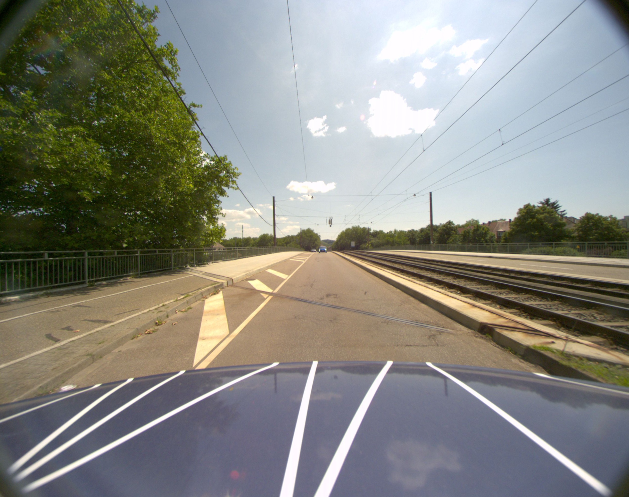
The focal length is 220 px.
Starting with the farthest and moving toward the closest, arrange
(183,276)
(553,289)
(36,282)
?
(183,276), (36,282), (553,289)

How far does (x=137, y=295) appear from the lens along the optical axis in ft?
22.8

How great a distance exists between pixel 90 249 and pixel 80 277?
3.83ft

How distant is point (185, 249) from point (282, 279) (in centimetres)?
888

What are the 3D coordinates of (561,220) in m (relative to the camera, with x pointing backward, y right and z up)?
(-58.18, 64.84, 7.98)

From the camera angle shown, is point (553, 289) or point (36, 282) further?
point (36, 282)

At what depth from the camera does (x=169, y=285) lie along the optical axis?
337 inches

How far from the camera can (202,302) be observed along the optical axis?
6898mm

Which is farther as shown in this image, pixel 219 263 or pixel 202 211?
pixel 219 263

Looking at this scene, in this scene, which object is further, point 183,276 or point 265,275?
point 265,275

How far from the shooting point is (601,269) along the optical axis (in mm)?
11255

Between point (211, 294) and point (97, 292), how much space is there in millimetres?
3718

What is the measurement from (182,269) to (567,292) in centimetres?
1849

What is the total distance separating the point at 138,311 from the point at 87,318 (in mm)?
870

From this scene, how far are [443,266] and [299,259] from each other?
54.8 feet

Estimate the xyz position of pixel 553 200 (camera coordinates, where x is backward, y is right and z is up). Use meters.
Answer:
(-76.22, 82.03, 17.44)

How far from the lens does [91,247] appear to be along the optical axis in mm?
8890

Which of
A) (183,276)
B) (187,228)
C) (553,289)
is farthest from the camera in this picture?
(187,228)

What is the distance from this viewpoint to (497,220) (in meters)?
77.4

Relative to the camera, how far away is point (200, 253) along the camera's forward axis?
15528 mm

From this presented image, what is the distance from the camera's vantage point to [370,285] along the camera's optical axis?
849 centimetres

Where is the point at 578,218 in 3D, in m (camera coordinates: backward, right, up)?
(-57.28, 68.03, 8.41)

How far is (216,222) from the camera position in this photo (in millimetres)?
14410
